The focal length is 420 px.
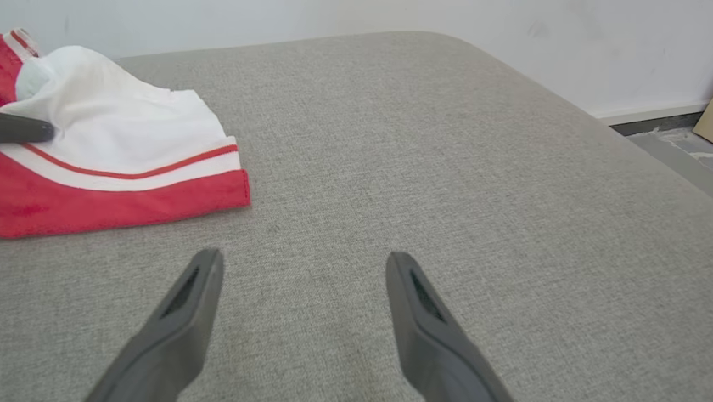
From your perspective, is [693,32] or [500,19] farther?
[693,32]

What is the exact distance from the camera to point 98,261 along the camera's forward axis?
171mm

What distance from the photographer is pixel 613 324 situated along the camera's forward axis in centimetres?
18.6

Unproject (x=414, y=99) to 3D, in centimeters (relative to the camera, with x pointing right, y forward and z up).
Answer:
(4.2, 31.9, 7.5)

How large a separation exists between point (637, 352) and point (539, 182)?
0.104m

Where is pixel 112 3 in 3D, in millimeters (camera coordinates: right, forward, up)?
(-304, 485, 246)

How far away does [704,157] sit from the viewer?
1004 mm

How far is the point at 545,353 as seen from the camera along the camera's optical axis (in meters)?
0.172

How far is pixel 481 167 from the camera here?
0.846ft

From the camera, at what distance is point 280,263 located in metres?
0.185

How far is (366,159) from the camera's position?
249mm

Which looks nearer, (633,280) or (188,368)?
(188,368)

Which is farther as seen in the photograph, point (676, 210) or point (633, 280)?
point (676, 210)

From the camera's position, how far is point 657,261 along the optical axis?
0.714 ft

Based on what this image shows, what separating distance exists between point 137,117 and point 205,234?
79 millimetres

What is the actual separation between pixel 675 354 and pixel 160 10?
0.592 meters

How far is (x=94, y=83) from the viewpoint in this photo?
0.214 metres

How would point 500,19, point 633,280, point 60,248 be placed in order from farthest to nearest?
point 500,19, point 633,280, point 60,248

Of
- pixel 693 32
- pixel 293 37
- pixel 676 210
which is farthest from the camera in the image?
pixel 693 32

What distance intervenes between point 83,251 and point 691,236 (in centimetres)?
30.3

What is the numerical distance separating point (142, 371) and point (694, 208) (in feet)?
0.975

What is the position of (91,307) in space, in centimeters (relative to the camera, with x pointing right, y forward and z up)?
(-10.7, 15.6, -4.3)

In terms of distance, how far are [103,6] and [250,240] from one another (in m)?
0.473
